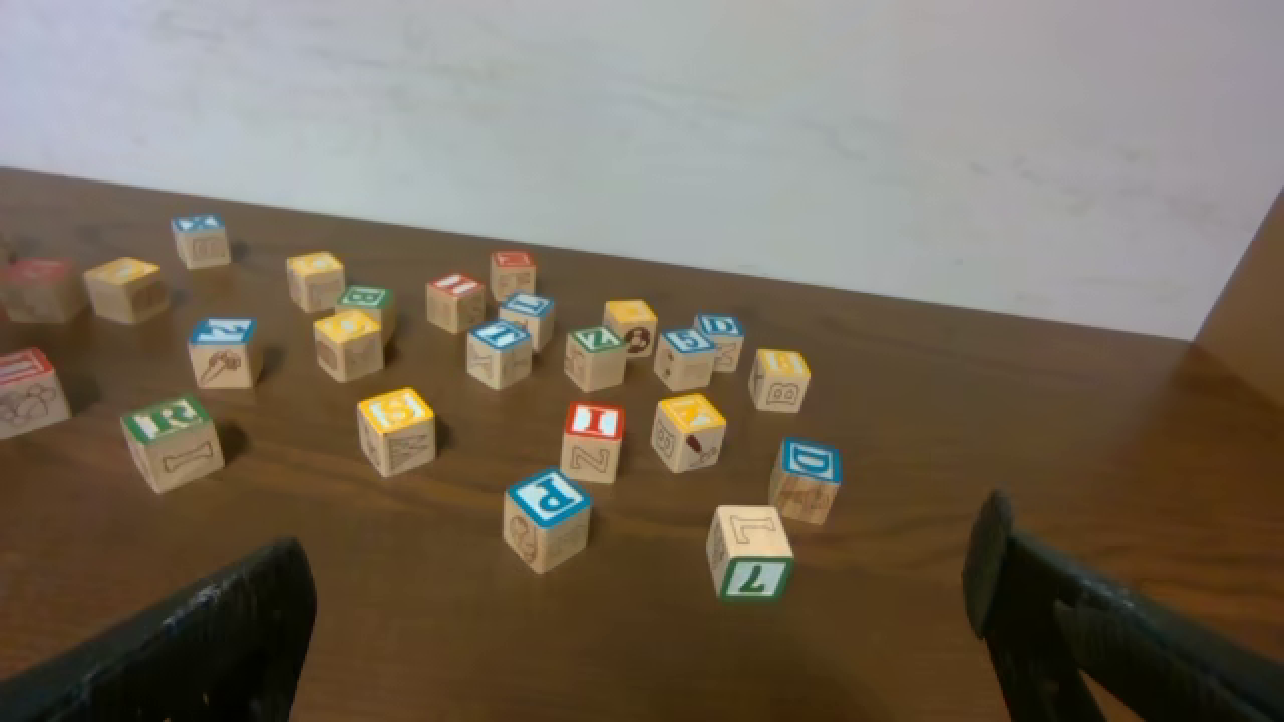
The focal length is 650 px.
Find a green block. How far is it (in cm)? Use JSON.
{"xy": [749, 552], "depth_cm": 28.4}
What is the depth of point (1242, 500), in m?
0.43
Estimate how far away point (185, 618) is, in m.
0.07
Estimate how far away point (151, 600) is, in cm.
25.9
